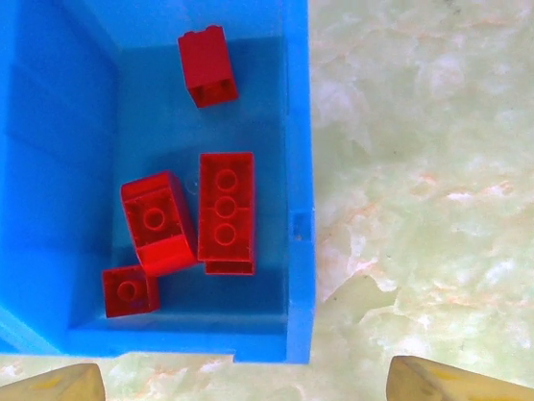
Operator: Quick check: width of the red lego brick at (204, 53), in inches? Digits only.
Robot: 1.2
